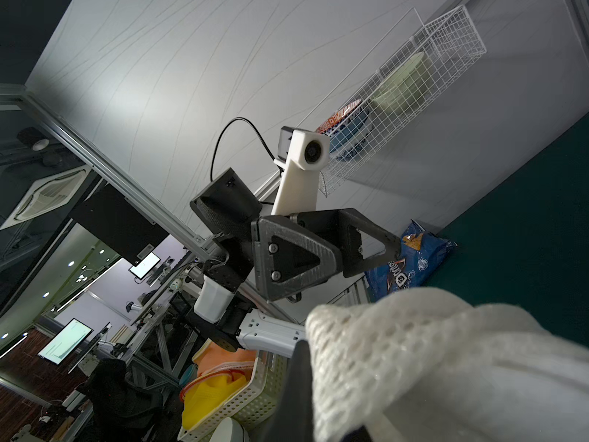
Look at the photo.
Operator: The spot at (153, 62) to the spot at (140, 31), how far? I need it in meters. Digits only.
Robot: 0.056
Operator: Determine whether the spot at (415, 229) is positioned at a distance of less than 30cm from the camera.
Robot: no
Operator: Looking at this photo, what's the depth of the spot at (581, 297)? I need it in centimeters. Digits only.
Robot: 34.5
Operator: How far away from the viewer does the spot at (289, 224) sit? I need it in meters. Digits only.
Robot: 0.190
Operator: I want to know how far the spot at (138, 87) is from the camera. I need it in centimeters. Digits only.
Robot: 60.2
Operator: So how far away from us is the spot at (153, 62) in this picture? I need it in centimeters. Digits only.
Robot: 57.7
